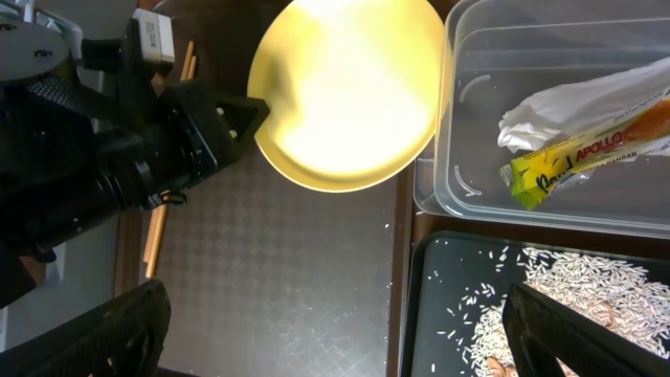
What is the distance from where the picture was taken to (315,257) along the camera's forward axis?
0.32m

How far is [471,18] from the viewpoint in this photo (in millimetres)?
290

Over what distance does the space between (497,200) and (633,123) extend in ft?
0.33

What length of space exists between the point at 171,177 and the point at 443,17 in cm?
26.0

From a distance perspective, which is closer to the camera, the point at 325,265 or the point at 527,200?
the point at 527,200

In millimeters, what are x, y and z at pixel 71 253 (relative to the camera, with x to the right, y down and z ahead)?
(-257, 66, 332)

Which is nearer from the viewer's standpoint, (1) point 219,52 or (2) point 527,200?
(2) point 527,200

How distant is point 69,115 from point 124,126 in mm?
34

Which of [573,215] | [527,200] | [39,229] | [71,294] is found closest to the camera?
[39,229]

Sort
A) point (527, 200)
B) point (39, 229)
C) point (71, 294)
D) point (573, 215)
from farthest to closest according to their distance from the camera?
point (71, 294), point (573, 215), point (527, 200), point (39, 229)

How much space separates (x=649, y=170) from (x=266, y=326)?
13.59 inches

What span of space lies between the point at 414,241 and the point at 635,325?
172 mm

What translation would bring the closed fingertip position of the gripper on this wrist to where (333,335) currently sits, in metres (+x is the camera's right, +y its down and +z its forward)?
(0.002, 0.102, 0.217)

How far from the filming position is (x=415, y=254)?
0.971 ft

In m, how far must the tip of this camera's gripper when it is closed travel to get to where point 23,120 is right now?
0.17

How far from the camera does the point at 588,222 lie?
257mm

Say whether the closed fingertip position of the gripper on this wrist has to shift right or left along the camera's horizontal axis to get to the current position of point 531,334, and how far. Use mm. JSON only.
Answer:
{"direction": "right", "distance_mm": 49}

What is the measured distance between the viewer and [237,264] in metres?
0.34

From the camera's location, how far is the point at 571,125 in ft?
0.81

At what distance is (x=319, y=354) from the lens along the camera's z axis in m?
0.31

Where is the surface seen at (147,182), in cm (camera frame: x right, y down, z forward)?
(-11.9, -0.3, 21.7)

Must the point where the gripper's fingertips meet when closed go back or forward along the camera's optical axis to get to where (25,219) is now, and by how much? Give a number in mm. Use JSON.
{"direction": "forward", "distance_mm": 84}

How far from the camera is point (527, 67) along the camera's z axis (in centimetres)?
27.7

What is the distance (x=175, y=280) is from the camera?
0.36m

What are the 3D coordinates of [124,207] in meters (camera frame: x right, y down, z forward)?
(-0.133, 0.013, 0.216)

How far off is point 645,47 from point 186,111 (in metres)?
0.34
